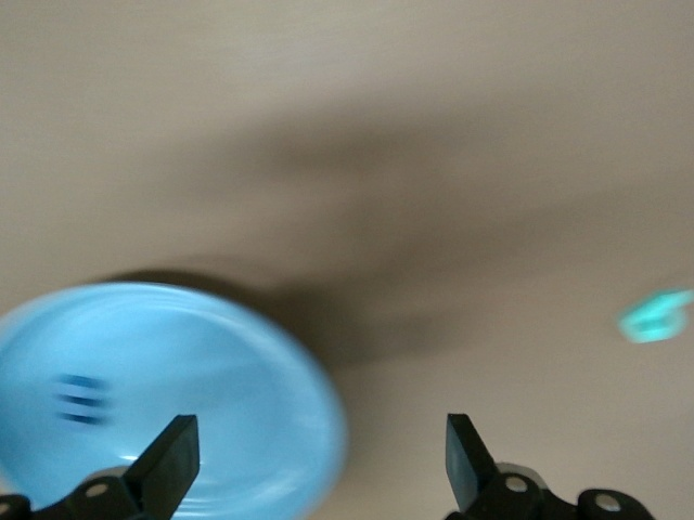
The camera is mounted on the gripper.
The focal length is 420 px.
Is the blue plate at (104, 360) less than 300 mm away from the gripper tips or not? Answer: yes
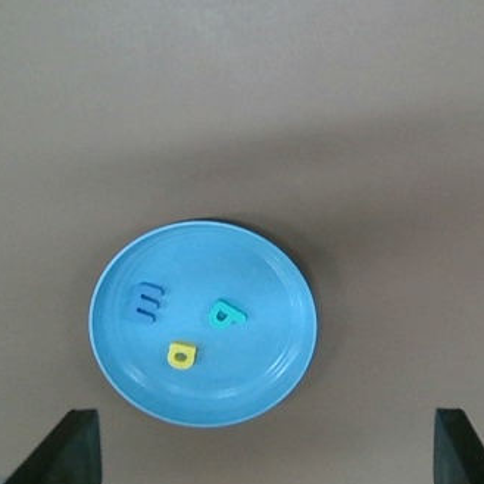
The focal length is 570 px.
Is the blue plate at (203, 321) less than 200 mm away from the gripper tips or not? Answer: no
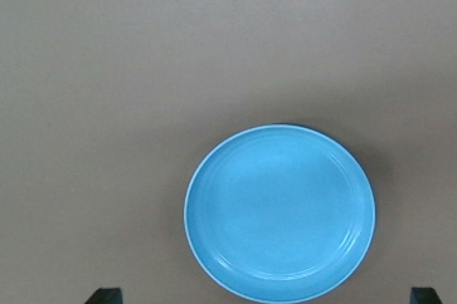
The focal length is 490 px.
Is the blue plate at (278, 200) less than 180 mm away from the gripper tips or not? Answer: no
